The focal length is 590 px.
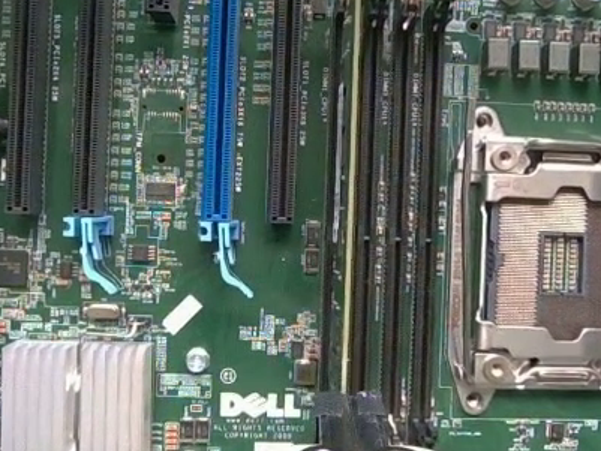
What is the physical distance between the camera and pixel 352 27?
0.573 ft

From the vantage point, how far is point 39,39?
188mm

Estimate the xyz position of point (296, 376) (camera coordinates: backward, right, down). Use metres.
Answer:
(-0.197, -0.001, 0.050)

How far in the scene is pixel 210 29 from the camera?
0.187m

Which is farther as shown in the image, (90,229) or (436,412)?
(436,412)

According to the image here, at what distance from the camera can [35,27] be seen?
0.615 ft

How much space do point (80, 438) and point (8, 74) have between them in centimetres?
11.9

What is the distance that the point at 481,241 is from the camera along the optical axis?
0.197m

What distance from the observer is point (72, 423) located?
18.7cm

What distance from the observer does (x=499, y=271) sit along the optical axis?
0.197 meters

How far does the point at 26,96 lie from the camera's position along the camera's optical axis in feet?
0.608

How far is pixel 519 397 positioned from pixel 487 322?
3.1 centimetres

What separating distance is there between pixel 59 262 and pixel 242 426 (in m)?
0.080

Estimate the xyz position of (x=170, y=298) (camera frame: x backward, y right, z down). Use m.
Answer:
(-0.196, -0.043, 0.024)

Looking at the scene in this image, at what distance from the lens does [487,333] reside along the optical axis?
0.639 ft

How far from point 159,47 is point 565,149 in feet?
0.460

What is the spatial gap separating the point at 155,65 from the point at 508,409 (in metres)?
0.166

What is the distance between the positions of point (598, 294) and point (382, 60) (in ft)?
0.355

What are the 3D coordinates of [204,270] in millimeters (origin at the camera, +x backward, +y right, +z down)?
(-196, -31, 15)
